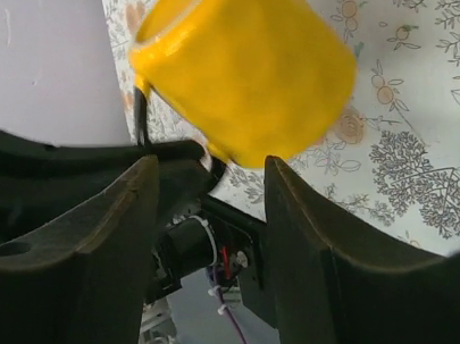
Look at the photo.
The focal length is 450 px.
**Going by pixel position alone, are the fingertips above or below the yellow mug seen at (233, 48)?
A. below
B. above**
A

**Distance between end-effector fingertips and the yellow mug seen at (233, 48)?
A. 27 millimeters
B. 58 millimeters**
B

